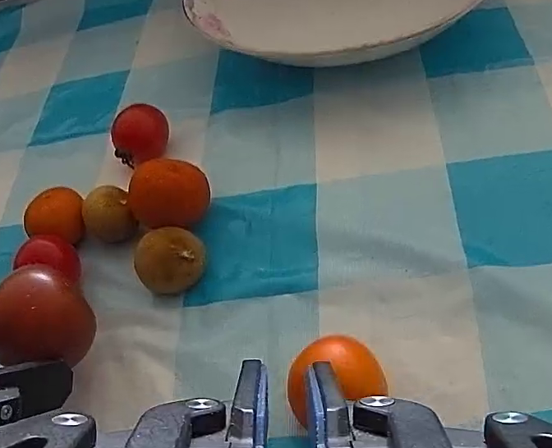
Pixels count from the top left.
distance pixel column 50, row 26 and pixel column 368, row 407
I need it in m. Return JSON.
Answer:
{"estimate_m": 0.399}
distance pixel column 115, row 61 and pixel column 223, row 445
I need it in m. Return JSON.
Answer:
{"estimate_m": 0.314}
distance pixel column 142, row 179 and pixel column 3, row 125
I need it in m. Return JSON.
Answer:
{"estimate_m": 0.156}
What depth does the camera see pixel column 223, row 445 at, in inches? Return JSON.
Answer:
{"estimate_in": 3.7}
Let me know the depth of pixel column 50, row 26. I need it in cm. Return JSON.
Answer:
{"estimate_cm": 41.0}
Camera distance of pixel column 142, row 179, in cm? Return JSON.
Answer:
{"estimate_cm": 25.2}
